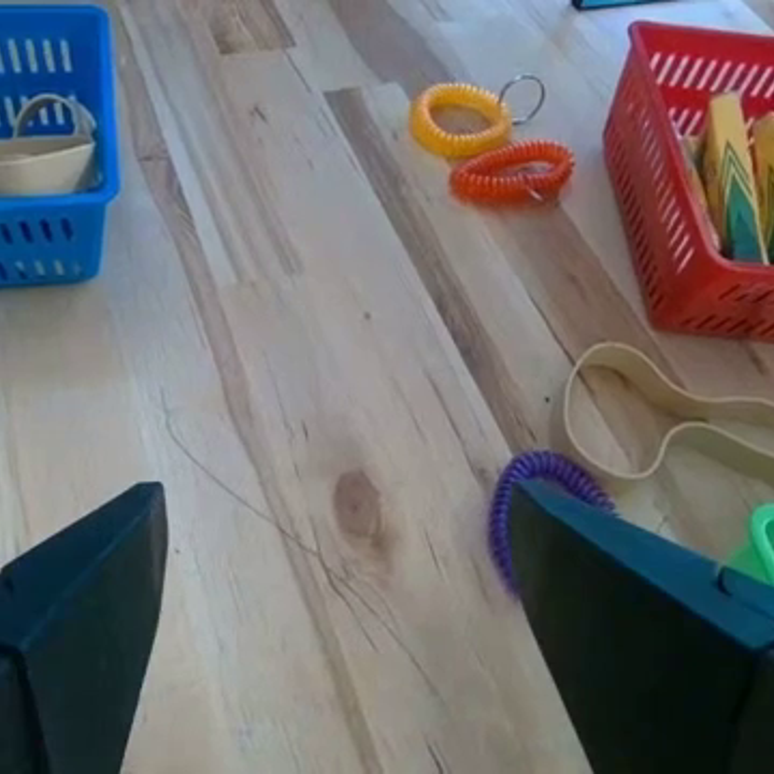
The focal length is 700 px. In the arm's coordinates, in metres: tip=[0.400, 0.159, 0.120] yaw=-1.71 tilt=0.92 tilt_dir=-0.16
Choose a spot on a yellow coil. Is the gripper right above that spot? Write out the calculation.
Yellow coil: at (450, 95)
Where the gripper would land: (306, 662)
Error right in the picture ≈ 0.080 m
Error up in the picture ≈ 0.281 m
Picture right, in the arm's axes = (cos(yaw), sin(yaw)) = (cos(-1.71), sin(-1.71)) = (-0.139, -0.990)
Picture up, in the arm's axes = (-sin(yaw), cos(yaw)) = (0.990, -0.139)
Move = error right * picture right + error up * picture up = 0.080 * (-0.139, -0.990) + 0.281 * (0.990, -0.139) = (0.267, -0.118) m
New position = tip + move = (0.400, 0.159) + (0.267, -0.118) = (0.667, 0.041) m
Distance to move = sqrt(0.267^2 + (-0.118)^2) = 0.292 m
Lined up (within 0.02 m)? 0.292 >= 0.02, so no
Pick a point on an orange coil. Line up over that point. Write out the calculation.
Orange coil: at (482, 183)
Where the gripper would land: (306, 662)
Error right in the picture ≈ 0.086 m
Error up in the picture ≈ 0.213 m
Picture right, in the arm's axes = (cos(yaw), sin(yaw)) = (cos(-1.71), sin(-1.71)) = (-0.139, -0.990)
Picture up, in the arm's axes = (-sin(yaw), cos(yaw)) = (0.990, -0.139)
Move = error right * picture right + error up * picture up = 0.086 * (-0.139, -0.990) + 0.213 * (0.990, -0.139) = (0.199, -0.115) m
New position = tip + move = (0.400, 0.159) + (0.199, -0.115) = (0.599, 0.044) m
Distance to move = sqrt(0.199^2 + (-0.115)^2) = 0.230 m
Lined up before moving (within 0.02 m)? 0.230 >= 0.02, so no
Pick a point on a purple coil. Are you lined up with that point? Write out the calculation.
Purple coil: at (536, 465)
Where the gripper would land: (306, 662)
Error right in the picture ≈ 0.085 m
Error up in the picture ≈ 0.069 m
Picture right, in the arm's axes = (cos(yaw), sin(yaw)) = (cos(-1.71), sin(-1.71)) = (-0.139, -0.990)
Picture up, in the arm's axes = (-sin(yaw), cos(yaw)) = (0.990, -0.139)
Move = error right * picture right + error up * picture up = 0.085 * (-0.139, -0.990) + 0.069 * (0.990, -0.139) = (0.056, -0.094) m
New position = tip + move = (0.400, 0.159) + (0.056, -0.094) = (0.456, 0.065) m
Distance to move = sqrt(0.056^2 + (-0.094)^2) = 0.109 m
Lined up (within 0.02 m)? 0.109 >= 0.02, so no
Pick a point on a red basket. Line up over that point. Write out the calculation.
Red basket: at (712, 297)
Where the gripper would land: (306, 662)
Error right in the picture ≈ 0.161 m
Error up in the picture ≈ 0.133 m
Picture right, in the arm's axes = (cos(yaw), sin(yaw)) = (cos(-1.71), sin(-1.71)) = (-0.139, -0.990)
Picture up, in the arm's axes = (-sin(yaw), cos(yaw)) = (0.990, -0.139)
Move = error right * picture right + error up * picture up = 0.161 * (-0.139, -0.990) + 0.133 * (0.990, -0.139) = (0.109, -0.178) m
New position = tip + move = (0.400, 0.159) + (0.109, -0.178) = (0.509, -0.019) m
Distance to move = sqrt(0.109^2 + (-0.178)^2) = 0.209 m
Lined up before moving (within 0.02 m)? 0.209 >= 0.02, so no
